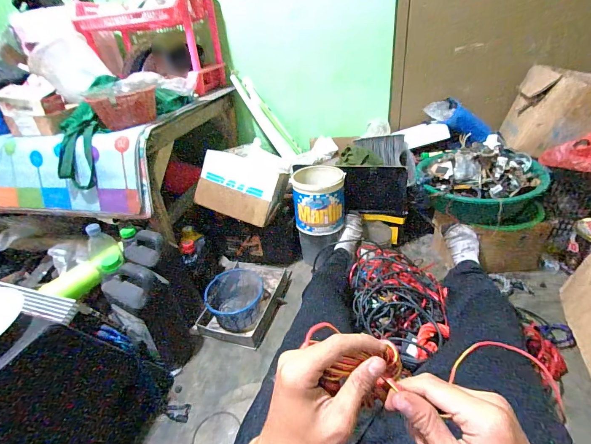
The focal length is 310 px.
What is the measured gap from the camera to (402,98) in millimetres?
1356

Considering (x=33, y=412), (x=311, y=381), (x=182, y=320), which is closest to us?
(x=311, y=381)

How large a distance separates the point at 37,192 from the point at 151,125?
421 mm

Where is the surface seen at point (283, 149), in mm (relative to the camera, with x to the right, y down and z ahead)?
(-57, -336, 1418)

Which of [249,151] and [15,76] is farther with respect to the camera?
[249,151]

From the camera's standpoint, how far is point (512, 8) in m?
1.166

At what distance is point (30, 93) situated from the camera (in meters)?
0.850

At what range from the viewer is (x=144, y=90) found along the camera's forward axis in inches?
32.78

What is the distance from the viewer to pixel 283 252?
1.230m

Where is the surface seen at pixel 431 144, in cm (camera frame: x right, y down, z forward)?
(52.3, -30.2, 121.6)

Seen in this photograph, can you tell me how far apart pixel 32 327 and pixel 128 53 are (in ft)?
3.929

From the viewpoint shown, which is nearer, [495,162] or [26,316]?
[26,316]

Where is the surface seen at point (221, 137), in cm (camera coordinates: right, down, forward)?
(-32.0, -36.4, 131.4)

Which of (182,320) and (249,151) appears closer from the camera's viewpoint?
(182,320)

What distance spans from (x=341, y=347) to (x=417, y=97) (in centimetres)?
136.1

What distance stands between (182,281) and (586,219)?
4.257 feet

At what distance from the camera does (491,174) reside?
91.7cm

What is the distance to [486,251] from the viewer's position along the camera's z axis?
3.423 ft

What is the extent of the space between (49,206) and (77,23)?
64.3cm

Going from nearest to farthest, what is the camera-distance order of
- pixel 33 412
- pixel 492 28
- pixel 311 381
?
pixel 311 381 → pixel 33 412 → pixel 492 28

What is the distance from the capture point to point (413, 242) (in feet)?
4.089

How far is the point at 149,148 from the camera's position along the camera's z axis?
0.853 metres

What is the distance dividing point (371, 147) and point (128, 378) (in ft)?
3.513
